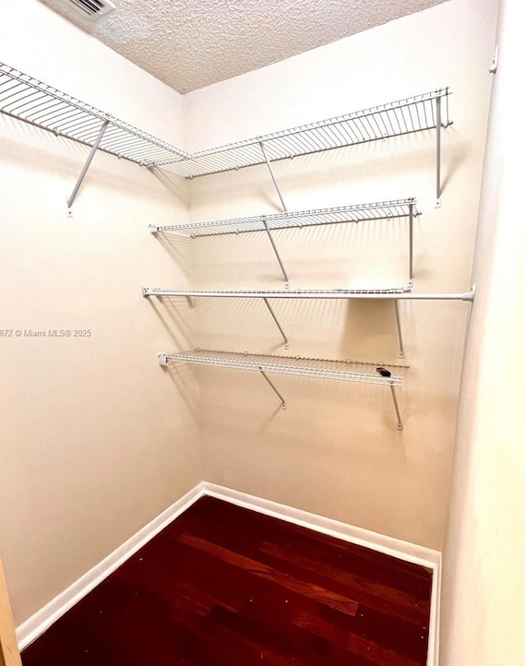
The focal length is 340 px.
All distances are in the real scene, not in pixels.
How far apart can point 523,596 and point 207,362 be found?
63.6 inches

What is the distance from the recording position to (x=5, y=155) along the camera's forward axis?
4.00ft

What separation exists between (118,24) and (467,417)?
6.42 ft

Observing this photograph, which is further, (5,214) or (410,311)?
(410,311)

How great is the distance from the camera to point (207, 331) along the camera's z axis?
2.07m

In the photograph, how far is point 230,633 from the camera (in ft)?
4.48

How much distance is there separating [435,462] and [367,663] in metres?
0.80

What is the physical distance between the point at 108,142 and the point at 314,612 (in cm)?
221

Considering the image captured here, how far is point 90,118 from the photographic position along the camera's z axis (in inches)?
53.6

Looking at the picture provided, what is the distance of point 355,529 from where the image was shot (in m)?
1.80

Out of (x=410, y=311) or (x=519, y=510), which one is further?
(x=410, y=311)

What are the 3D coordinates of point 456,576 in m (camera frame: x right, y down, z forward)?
(0.50, 0.63, 0.88)

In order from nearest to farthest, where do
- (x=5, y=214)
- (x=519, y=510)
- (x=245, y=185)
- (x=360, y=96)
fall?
(x=519, y=510) → (x=5, y=214) → (x=360, y=96) → (x=245, y=185)

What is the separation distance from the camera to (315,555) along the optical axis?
1724 mm

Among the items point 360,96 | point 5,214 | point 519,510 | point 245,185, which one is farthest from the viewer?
point 245,185

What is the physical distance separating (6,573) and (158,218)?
5.42 feet

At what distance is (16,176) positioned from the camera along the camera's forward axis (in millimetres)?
1246

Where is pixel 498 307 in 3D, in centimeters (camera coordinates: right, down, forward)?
(46, -5, 66)

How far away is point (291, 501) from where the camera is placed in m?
1.97

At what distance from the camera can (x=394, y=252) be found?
1527 millimetres

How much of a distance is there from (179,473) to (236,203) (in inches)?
63.4

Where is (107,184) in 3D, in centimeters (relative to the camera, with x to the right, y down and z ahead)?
(-71, -68, 156)
